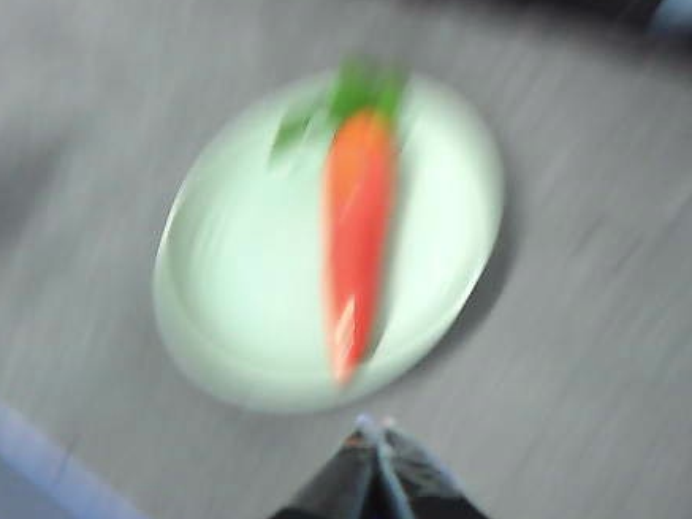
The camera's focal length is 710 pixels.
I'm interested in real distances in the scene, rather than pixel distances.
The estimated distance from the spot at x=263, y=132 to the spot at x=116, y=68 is 15.8cm.
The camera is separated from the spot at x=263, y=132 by 50.7cm.
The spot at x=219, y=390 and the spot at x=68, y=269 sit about 15.1cm from each other.
